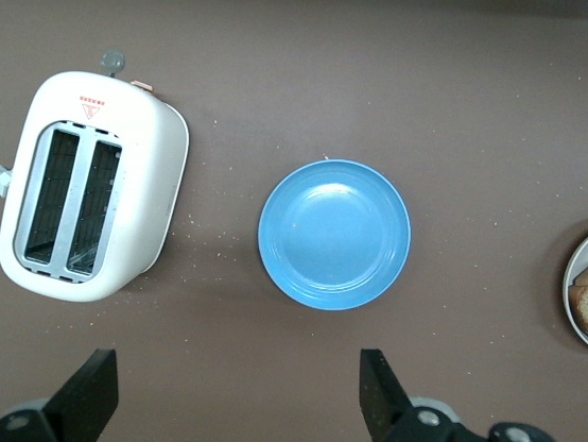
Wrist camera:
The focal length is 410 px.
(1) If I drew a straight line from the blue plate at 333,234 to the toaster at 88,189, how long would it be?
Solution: 0.310 m.
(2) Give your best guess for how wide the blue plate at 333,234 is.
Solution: 0.199 m.
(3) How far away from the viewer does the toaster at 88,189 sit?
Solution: 0.403 m.
